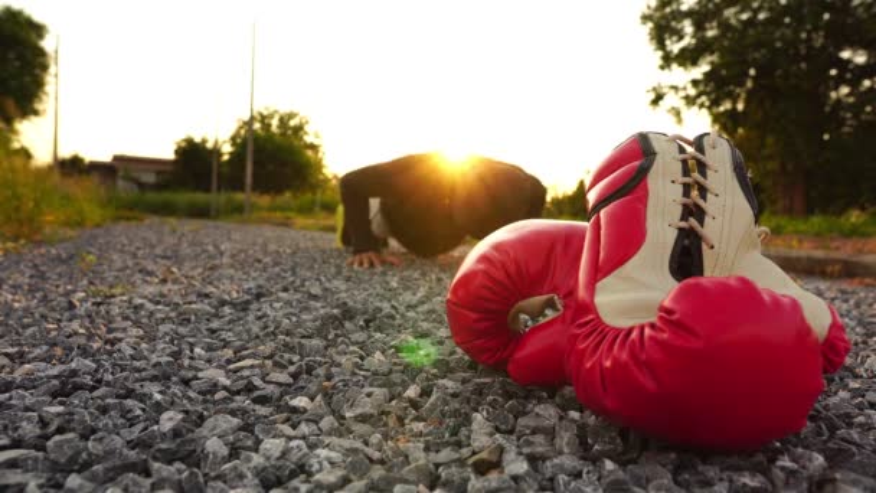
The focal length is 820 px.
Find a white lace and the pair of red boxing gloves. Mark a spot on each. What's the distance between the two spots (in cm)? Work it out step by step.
White lace: at (695, 186), depth ≈ 77.8 cm
Pair of red boxing gloves: at (654, 303), depth ≈ 75.3 cm
Offset in the image plane ≈ 11.8 cm
Depth offset = 77.8 - 75.3 = 2.5 cm
Total distance = √(offset in the image plane² + depth offset²) = √(11.8² + 2.5²) = 12.1 cm
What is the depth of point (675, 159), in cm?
78.4
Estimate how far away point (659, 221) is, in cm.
77.1
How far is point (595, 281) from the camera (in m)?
0.766
